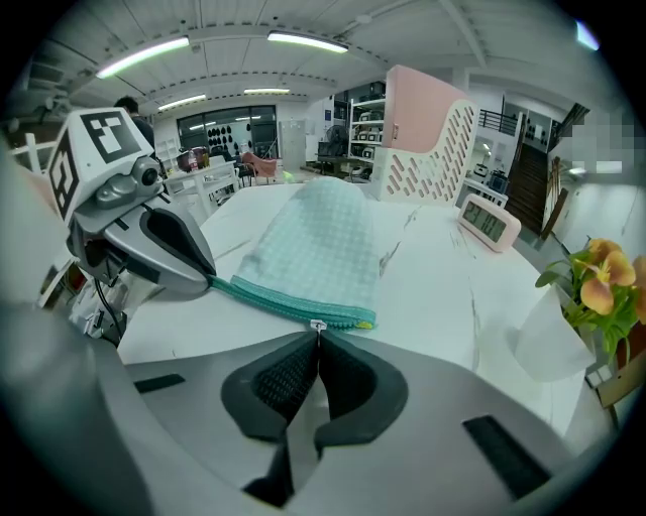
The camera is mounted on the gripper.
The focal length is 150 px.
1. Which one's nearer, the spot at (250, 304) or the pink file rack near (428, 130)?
the spot at (250, 304)
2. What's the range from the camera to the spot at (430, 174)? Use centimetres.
about 30.8 centimetres
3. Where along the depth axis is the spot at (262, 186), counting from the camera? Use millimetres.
about 456 millimetres
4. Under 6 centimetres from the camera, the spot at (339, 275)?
no
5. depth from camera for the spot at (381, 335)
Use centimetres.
about 11.1 centimetres
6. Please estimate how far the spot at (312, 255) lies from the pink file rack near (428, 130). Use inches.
about 15.3 inches
